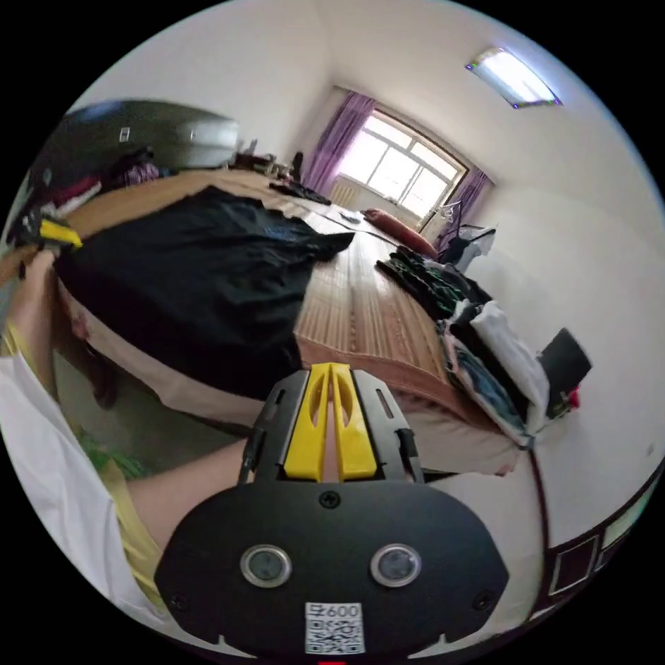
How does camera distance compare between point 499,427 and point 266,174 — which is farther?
point 266,174

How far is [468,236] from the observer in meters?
3.07

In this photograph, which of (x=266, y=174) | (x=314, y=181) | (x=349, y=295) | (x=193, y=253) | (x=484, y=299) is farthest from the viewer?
(x=314, y=181)

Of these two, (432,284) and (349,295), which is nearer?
(349,295)

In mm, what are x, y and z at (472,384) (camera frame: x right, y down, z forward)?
(365, 133, 427)

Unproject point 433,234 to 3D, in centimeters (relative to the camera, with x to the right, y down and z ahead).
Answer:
(215.1, -209.5, 362.3)

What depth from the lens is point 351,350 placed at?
413mm

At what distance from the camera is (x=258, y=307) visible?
37.7 cm

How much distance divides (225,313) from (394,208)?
5879mm

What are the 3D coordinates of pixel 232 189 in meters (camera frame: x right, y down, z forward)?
(-0.621, -0.901, 0.961)

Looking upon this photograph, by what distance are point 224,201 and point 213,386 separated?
885mm

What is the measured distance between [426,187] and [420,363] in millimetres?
6140

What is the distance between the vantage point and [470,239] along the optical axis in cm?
292.4

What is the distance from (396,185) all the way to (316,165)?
2.19 metres

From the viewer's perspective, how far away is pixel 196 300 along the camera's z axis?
0.33 meters

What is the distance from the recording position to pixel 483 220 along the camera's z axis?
3881mm

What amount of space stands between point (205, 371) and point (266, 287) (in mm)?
231

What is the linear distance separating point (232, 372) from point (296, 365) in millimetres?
112

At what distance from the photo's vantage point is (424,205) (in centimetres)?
461.7

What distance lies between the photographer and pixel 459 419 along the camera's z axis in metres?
0.42

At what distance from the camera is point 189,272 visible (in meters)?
0.36

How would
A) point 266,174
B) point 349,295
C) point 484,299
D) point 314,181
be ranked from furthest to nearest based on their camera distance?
point 314,181 → point 266,174 → point 484,299 → point 349,295

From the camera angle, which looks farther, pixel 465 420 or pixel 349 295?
pixel 349 295
